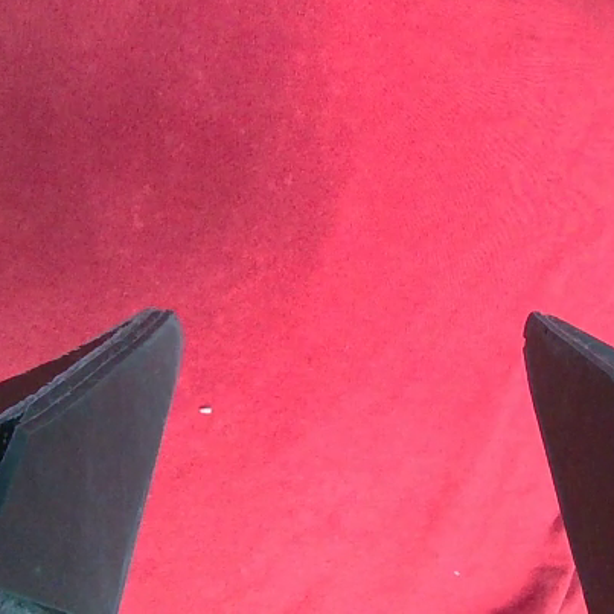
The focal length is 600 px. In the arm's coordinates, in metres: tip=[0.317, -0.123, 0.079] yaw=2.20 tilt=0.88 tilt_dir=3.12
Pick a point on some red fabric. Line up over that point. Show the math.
Red fabric: at (351, 125)
Where the gripper would land: (239, 272)
Error right in the image ~ 0.044 m
Error up in the image ~ 0.047 m
Image right, in the arm's axes = (cos(yaw), sin(yaw)) = (cos(2.20), sin(2.20)) = (-0.589, 0.808)
Image up, in the arm's axes = (-sin(yaw), cos(yaw)) = (-0.808, -0.589)
Move = error right * image right + error up * image up = 0.044 * (-0.589, 0.808) + 0.047 * (-0.808, -0.589) = (-0.064, 0.008) m
Goal = tip + move = (0.317, -0.123) + (-0.064, 0.008) = (0.253, -0.115) m
Distance to move = sqrt((-0.064)**2 + 0.008**2) = 0.064 m
Already lined up (within 0.02 m)? 0.064 >= 0.02, so no
